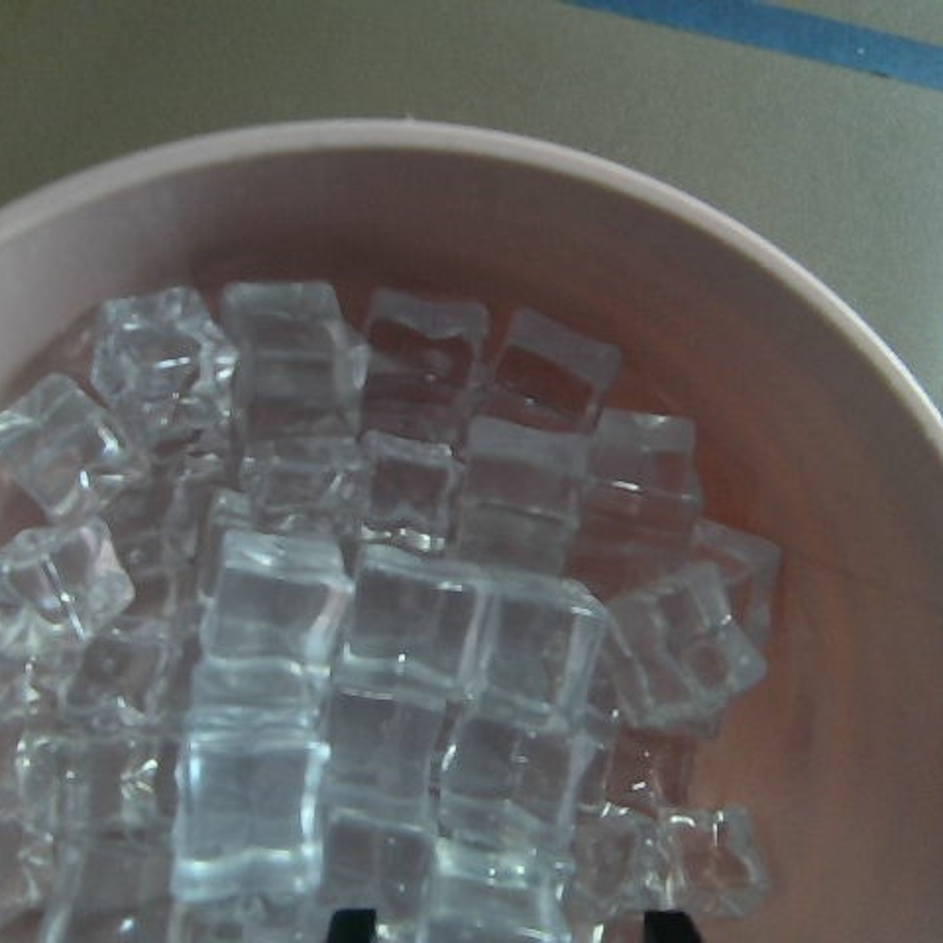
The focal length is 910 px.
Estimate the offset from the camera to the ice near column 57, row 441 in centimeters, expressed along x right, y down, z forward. (-6.5, -0.5, 15.8)
